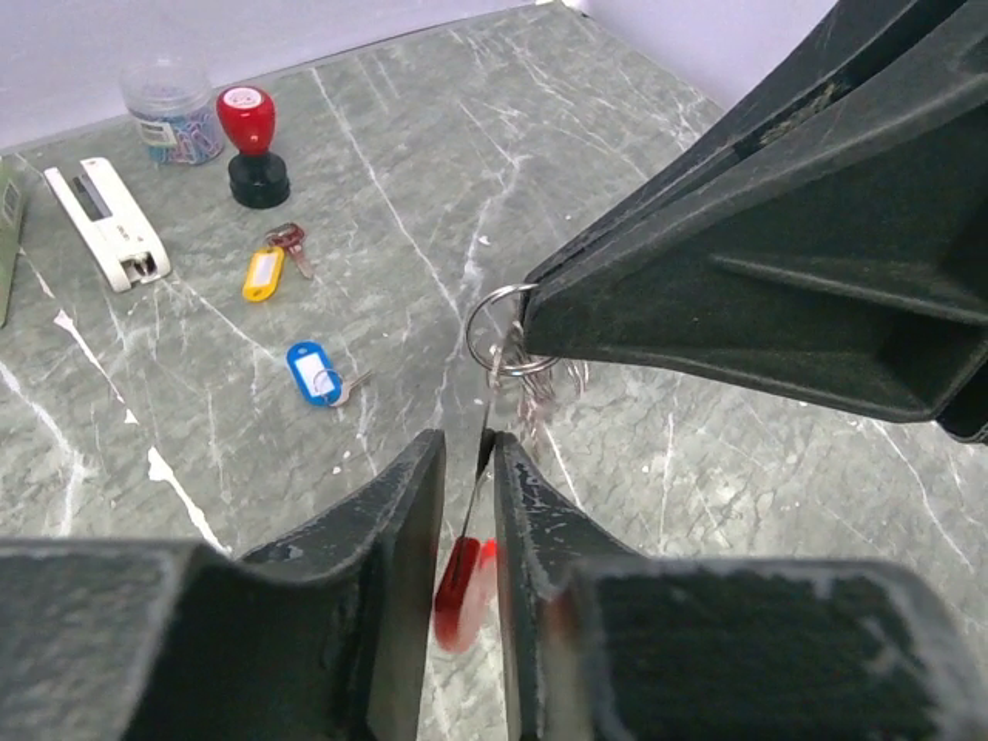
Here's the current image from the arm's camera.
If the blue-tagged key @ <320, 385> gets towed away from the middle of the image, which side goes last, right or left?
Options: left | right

right

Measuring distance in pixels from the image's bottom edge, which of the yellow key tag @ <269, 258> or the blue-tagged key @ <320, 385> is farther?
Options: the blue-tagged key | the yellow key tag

the yellow key tag

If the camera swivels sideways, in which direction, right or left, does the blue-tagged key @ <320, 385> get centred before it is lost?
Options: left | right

left

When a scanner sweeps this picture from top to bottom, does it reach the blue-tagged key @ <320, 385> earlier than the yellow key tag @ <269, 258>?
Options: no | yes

no

